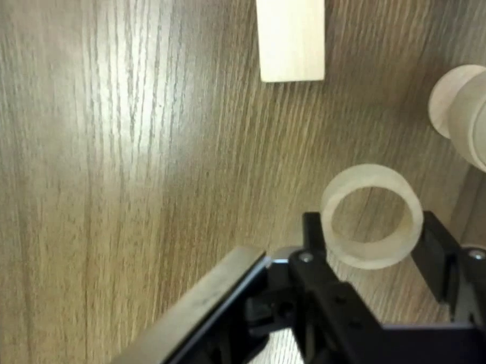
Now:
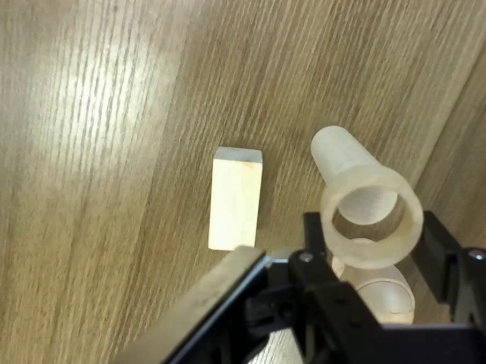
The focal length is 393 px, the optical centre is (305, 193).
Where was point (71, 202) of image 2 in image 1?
[78, 57]
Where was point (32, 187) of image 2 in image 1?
[26, 40]
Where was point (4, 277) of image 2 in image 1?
[17, 175]
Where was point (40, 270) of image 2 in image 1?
[57, 161]
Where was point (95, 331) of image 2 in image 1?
[137, 240]
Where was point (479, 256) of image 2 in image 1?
on the gripper
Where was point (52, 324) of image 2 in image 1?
[85, 236]
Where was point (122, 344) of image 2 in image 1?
[172, 256]
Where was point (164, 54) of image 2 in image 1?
out of view
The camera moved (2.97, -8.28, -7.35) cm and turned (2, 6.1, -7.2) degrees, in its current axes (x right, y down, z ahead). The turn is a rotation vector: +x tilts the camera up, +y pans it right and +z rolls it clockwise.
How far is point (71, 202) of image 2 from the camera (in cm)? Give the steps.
Same point in image 1: (78, 57)
Lens distortion: small
With the camera's turn undone = (78, 57) rotated by (-2, -6.1, 7.2) degrees = (42, 32)
Parallax in y = 32 − 202 = -170 px
Pixels from centre = 32 − 193 = -161 px
Depth = (focal length × move down − pixels from centre × move ahead) / parallax = (393 × (-8.28) − (-161) × (-7.35)) / (-170) = (-3254.04 − 1183.35) / (-170) = -4437.39 / (-170) = 26.1 cm
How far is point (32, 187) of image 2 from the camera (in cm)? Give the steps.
Same point in image 1: (26, 40)
Lens distortion: small
With the camera's turn undone = (26, 40) rotated by (-2, -6.1, 7.2) degrees = (-14, 5)
Parallax in y = 5 − 187 = -182 px
Pixels from centre = 5 − 193 = -188 px
Depth = (focal length × move down − pixels from centre × move ahead) / parallax = (393 × (-8.28) − (-188) × (-7.35)) / (-182) = (-3254.04 − 1381.8) / (-182) = -4635.84 / (-182) = 25.5 cm
